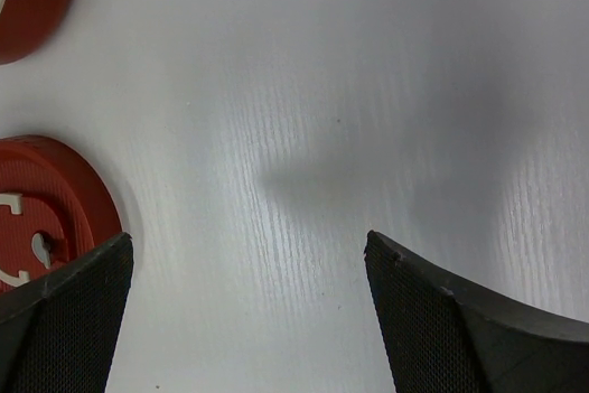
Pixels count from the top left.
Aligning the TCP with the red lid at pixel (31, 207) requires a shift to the left.
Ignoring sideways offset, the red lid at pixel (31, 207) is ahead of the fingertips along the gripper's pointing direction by 2 inches.
